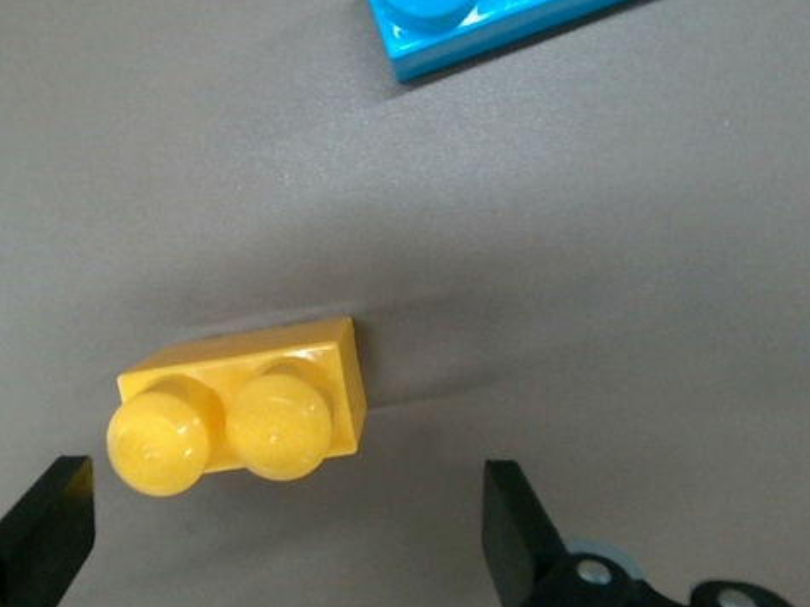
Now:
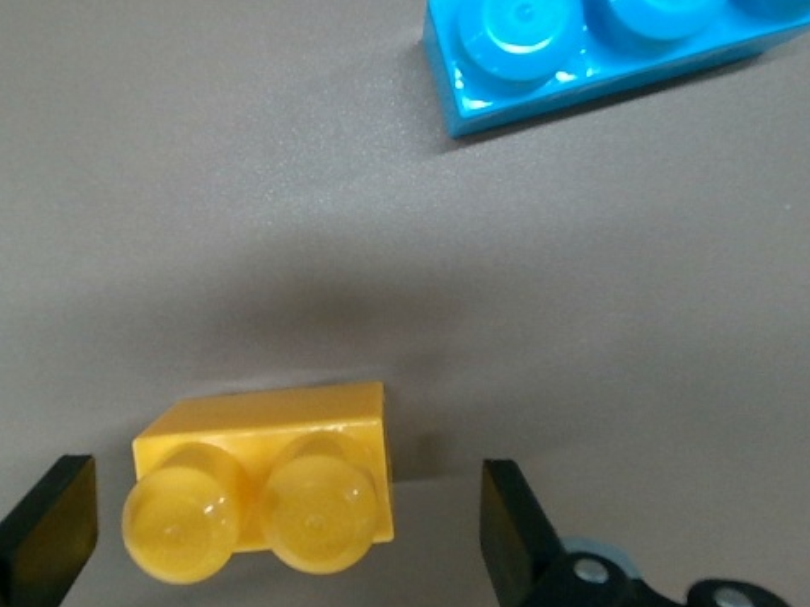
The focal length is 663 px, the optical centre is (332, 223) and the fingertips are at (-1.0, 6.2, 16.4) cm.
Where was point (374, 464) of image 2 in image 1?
[330, 383]
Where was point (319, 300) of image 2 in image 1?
[287, 246]
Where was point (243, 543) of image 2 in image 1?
[217, 460]
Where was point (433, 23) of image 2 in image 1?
out of view
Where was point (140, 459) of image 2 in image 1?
[124, 390]
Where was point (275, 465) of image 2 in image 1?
[242, 389]
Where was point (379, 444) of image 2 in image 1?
[336, 365]
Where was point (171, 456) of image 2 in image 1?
[151, 385]
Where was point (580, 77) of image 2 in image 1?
[499, 11]
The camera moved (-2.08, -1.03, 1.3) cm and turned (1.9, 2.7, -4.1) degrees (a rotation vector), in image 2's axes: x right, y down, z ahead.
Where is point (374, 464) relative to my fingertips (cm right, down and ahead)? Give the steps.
Same point in image 1: (330, 383)
Lens distortion: small
Corrected for the turn = (330, 383) rotated by (-1.9, -2.7, 4.1) degrees = (286, 405)
Shift in x = 286 - 374 = -88 px
Pixels from centre = 286 - 332 = -46 px
Depth = (focal length * move right - pixels from centre * move ahead) / shift = (663 * (-2.08) - (-46) * 1.3) / (-88) = (-1379.04 - (-59.8)) / (-88) = -1319.24 / (-88) = 15.0 cm
Right of the camera = (x - centre x) * depth / focal length = (374 - 332) * 15.0 / 663 = 1.0 cm
Down from the camera = (y - centre y) * depth / focal length = (464 - 223) * 15.0 / 663 = 5.5 cm
From the fingertips = (right, down, depth) - fingertips = (1.0, 5.5, 15.0) - (-1.0, 6.2, 16.4) = (2.0, -0.7, -1.4) cm
Between the fingers? yes
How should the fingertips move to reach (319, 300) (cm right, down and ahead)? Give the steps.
Same point in image 1: (287, 246)
Lens distortion: small
Corrected for the turn = (287, 246) rotated by (-1.9, -2.7, 4.1) degrees = (253, 264)
Shift in x = 253 - 319 = -66 px
Pixels from centre = 253 - 332 = -79 px
Depth = (focal length * move right - pixels from centre * move ahead) / shift = (663 * (-2.08) - (-79) * 1.3) / (-66) = (-1379.04 - (-102.7)) / (-66) = -1276.34 / (-66) = 19.3 cm
Right of the camera = (x - centre x) * depth / focal length = (319 - 332) * 19.3 / 663 = -0.4 cm
Down from the camera = (y - centre y) * depth / focal length = (300 - 223) * 19.3 / 663 = 2.2 cm
From the fingertips = (right, down, depth) - fingertips = (-0.4, 2.2, 19.3) - (-1.0, 6.2, 16.4) = (0.6, -4.0, 2.9) cm
Between the fingers? no
